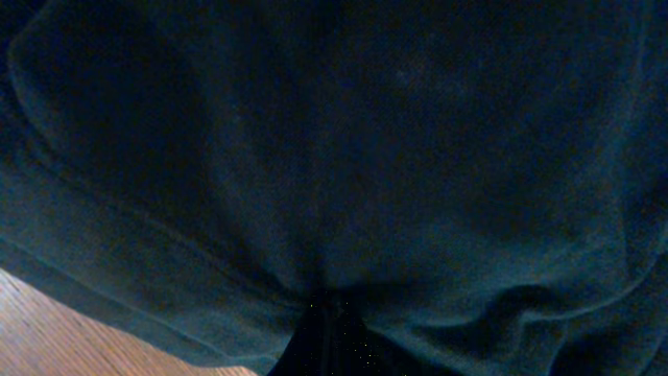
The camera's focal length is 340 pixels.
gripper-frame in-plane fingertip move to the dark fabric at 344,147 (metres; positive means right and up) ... (0.003, 0.042)
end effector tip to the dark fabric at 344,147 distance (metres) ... 0.045
